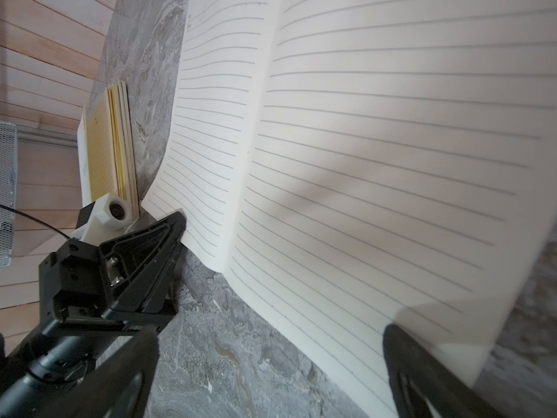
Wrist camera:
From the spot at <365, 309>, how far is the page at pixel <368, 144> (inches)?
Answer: 2.8
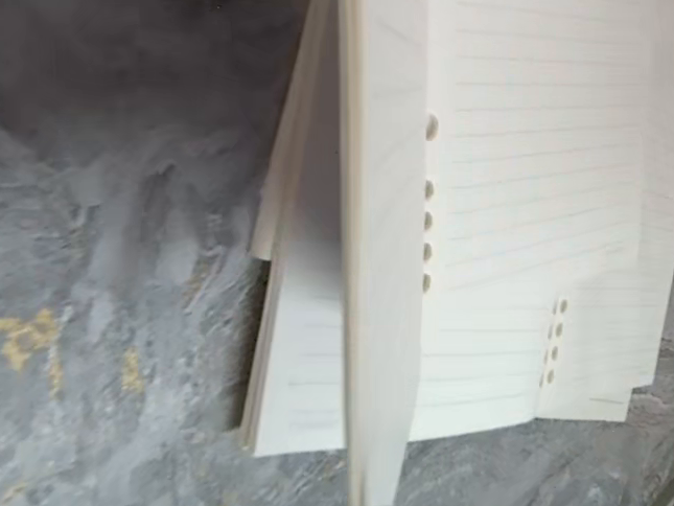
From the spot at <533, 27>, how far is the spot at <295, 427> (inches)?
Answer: 6.4
